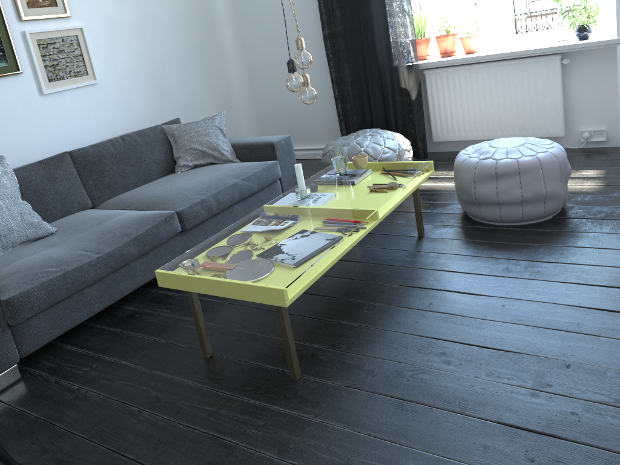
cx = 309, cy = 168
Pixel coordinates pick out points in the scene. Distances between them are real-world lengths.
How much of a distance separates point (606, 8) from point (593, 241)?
223cm

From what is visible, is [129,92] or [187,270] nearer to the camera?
[129,92]

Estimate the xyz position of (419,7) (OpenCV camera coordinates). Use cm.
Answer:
(94, -139, 459)

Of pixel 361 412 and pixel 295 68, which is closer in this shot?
pixel 361 412

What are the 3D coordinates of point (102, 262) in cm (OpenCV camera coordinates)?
(-96, 43, 246)

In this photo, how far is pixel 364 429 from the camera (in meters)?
1.59

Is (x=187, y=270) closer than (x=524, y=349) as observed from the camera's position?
No

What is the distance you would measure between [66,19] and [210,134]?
1226mm

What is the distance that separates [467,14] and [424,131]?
1.06 meters

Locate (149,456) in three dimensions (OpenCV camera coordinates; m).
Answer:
(-0.49, 0.88, 1.63)

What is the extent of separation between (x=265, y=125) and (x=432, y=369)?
3.73 meters

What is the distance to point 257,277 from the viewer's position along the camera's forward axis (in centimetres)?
1083

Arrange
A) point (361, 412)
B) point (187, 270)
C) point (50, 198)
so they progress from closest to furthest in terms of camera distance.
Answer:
point (361, 412)
point (50, 198)
point (187, 270)

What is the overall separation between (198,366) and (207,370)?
0.06 m

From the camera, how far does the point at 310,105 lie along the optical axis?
490cm

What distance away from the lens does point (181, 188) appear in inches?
125

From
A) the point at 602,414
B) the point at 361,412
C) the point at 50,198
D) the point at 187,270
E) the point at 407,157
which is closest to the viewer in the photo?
the point at 602,414

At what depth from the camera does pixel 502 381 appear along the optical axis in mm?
1682

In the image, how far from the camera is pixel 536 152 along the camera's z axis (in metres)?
2.78

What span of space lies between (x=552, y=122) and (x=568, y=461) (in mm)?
2952

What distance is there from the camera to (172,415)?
5.92 feet

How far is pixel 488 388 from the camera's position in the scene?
1.66m

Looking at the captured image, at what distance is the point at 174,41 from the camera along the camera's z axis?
4.41 metres
